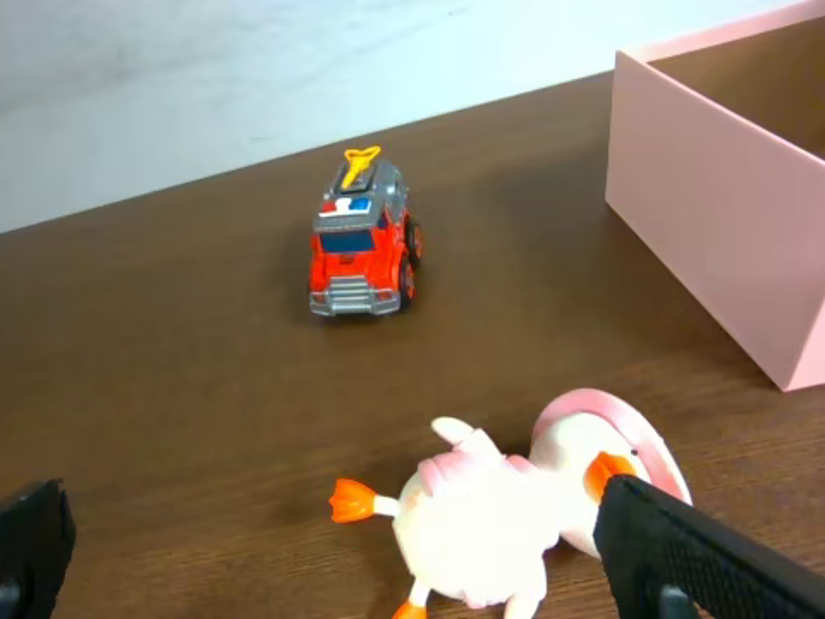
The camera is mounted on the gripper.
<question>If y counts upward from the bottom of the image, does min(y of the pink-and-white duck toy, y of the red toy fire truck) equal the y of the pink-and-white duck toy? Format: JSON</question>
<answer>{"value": "yes"}</answer>
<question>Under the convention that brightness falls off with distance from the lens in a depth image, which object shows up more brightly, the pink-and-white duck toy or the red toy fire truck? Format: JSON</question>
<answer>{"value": "the pink-and-white duck toy"}</answer>
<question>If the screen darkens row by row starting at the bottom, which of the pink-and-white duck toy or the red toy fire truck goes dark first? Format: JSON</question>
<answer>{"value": "the pink-and-white duck toy"}</answer>
